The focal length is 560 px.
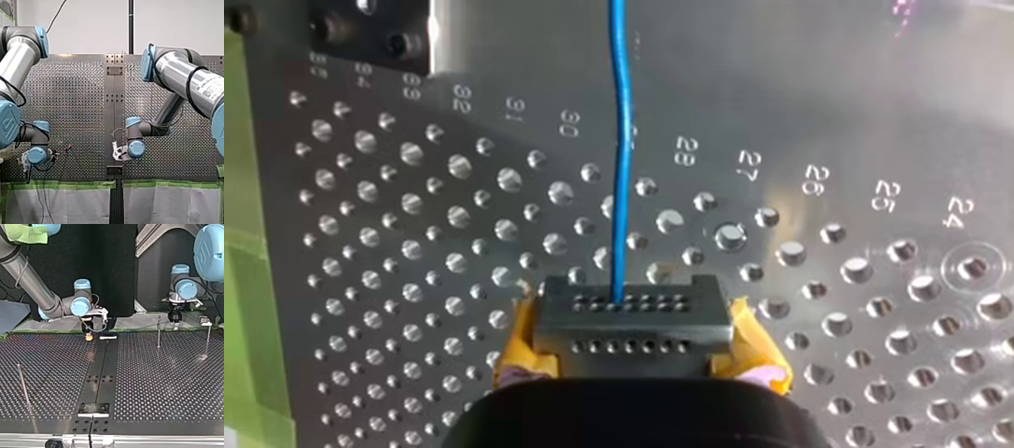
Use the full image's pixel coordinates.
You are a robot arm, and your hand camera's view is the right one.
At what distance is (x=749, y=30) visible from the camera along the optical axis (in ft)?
0.521

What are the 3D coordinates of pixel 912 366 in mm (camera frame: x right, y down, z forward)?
(93, 41, 181)

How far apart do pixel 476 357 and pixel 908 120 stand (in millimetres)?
182

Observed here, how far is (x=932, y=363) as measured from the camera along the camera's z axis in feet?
0.585

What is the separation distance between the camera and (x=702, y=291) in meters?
0.124

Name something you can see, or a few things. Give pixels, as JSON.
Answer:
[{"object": "blue cable", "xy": [626, 140]}]

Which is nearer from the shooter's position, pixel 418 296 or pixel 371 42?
pixel 371 42

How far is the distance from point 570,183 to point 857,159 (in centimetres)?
9.2

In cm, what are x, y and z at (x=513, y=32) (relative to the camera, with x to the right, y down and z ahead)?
(-3.4, -6.6, 18.0)

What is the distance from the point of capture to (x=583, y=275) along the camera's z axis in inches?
8.09

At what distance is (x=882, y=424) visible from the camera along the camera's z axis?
19.1 centimetres

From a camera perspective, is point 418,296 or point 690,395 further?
point 418,296

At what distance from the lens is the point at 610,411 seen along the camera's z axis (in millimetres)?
80

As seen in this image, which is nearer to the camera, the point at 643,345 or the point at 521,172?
the point at 643,345

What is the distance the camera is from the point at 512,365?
0.374ft

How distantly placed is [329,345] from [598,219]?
15.5 centimetres

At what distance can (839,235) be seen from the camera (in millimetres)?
173

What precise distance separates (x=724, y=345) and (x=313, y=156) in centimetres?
18.7
